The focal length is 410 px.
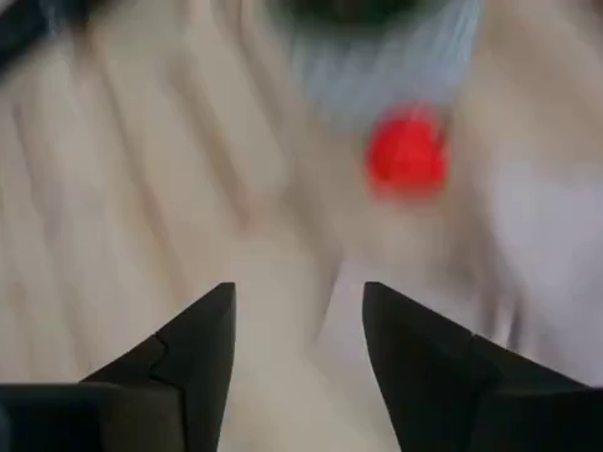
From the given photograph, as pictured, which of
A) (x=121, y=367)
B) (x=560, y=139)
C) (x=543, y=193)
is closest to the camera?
(x=121, y=367)

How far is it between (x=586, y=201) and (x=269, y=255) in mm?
219

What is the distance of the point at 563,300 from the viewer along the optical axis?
25.1cm

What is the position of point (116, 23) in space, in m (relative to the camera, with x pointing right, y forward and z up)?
(-0.199, 0.425, 0.218)

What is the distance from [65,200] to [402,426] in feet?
1.398

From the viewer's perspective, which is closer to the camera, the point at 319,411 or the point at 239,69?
the point at 319,411

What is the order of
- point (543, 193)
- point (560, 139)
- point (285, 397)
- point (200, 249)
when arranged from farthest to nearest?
point (200, 249), point (285, 397), point (560, 139), point (543, 193)

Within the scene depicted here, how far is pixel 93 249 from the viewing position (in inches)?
15.48

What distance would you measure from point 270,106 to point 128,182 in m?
0.159

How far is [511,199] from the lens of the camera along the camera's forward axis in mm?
277

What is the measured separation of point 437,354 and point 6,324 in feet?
1.589

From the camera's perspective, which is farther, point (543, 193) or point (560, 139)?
point (560, 139)

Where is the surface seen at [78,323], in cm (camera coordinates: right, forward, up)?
(-22.0, 38.6, -9.6)

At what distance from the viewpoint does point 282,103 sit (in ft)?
1.176

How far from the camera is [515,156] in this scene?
30.1cm

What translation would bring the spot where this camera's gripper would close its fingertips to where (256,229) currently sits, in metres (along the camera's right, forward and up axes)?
(-0.040, 0.241, 0.017)

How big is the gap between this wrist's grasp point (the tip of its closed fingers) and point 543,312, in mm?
208

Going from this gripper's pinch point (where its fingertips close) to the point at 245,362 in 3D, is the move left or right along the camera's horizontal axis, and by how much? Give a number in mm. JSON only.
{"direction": "left", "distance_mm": 48}

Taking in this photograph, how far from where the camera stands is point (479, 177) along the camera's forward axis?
309mm

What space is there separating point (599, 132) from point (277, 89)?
0.785 ft

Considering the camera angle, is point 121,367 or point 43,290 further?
point 43,290

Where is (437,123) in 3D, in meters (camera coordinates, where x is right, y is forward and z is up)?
(0.102, 0.322, 0.078)

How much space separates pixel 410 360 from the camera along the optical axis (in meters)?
0.083

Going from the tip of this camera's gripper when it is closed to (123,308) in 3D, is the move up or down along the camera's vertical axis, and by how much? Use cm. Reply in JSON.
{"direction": "down", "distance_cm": 5.9}

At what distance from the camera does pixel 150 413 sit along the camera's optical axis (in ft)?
0.144

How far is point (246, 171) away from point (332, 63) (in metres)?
0.115

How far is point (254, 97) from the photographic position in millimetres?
367
